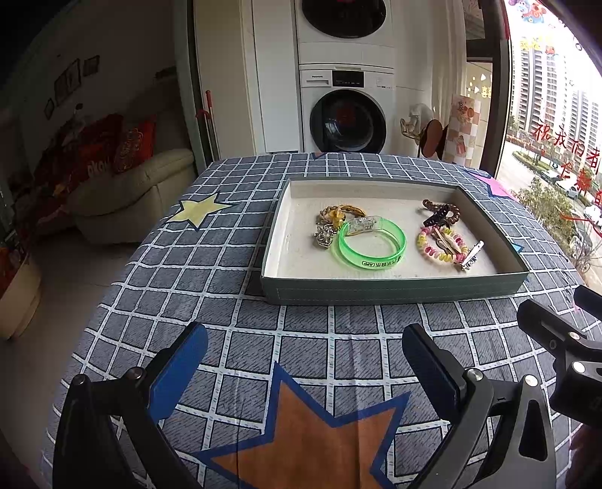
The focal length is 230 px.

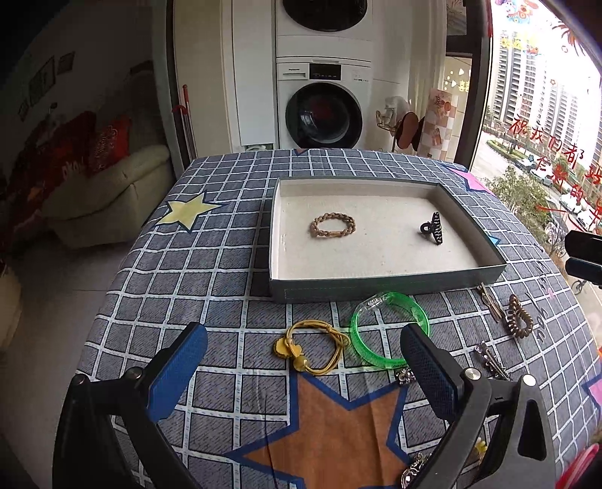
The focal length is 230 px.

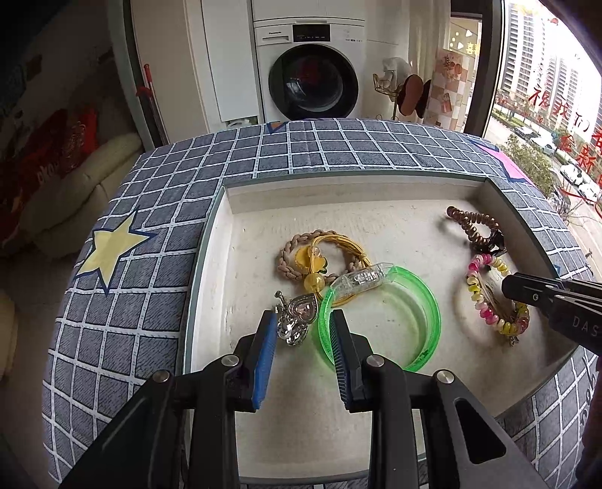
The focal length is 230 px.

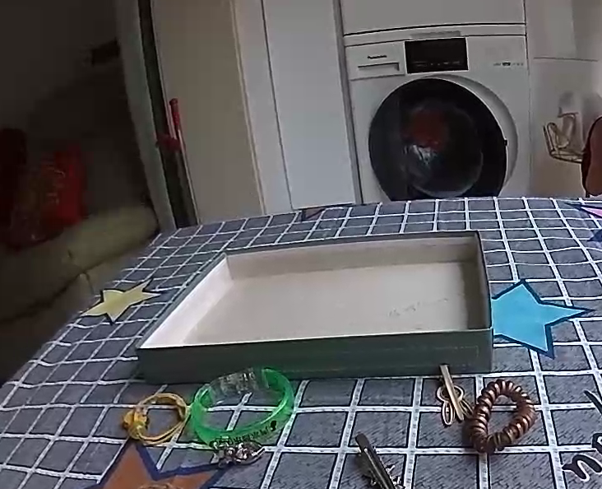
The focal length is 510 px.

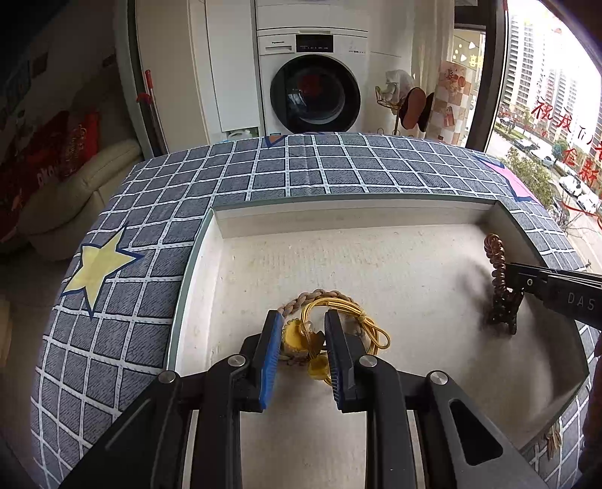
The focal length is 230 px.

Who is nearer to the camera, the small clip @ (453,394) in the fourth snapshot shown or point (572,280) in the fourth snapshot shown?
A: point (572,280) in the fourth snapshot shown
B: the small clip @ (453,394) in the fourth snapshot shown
B
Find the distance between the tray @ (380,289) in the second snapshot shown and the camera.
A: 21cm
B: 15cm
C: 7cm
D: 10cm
A
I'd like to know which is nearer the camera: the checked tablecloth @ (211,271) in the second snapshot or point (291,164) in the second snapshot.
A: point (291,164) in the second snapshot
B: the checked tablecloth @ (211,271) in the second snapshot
B
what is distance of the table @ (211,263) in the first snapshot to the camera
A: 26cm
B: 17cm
A
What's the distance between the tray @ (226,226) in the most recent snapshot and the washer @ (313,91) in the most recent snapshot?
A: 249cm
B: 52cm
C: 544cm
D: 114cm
D
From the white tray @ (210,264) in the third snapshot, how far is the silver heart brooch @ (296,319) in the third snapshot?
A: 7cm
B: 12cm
A
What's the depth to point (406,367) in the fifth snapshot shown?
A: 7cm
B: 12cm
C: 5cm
B
